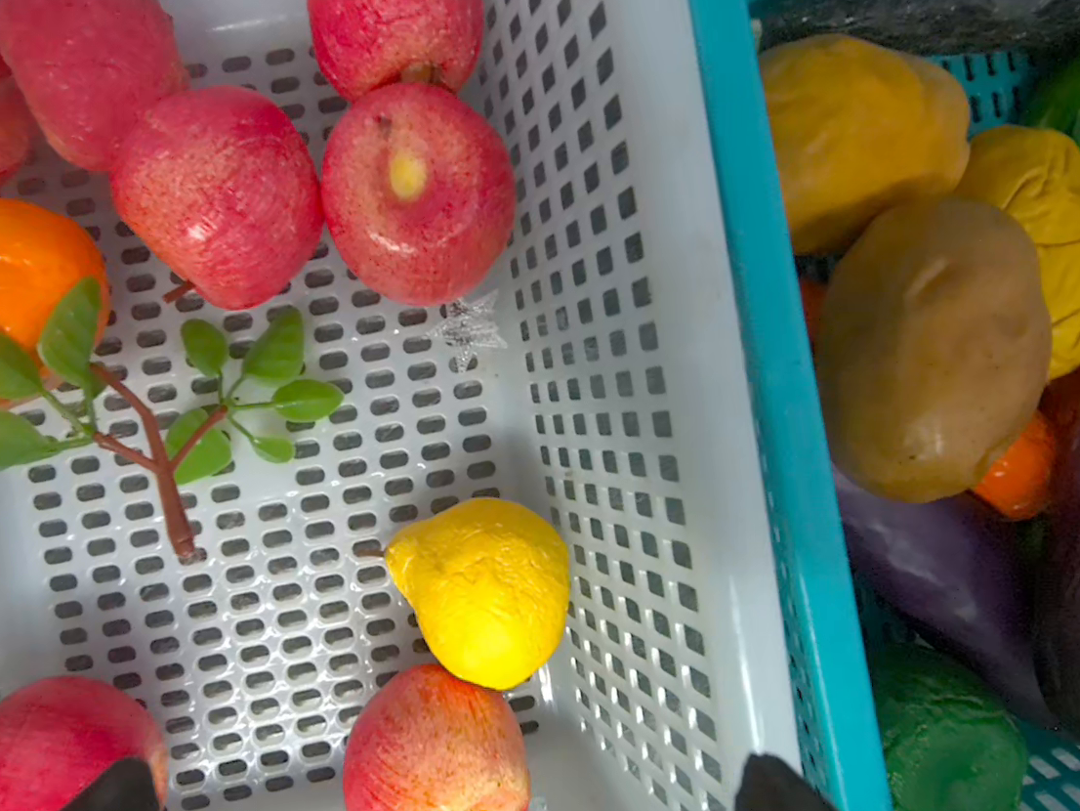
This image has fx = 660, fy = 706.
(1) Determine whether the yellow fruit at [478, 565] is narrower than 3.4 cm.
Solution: No.
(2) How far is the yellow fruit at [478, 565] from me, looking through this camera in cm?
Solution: 19.9 cm.
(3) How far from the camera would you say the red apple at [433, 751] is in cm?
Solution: 19.3 cm.
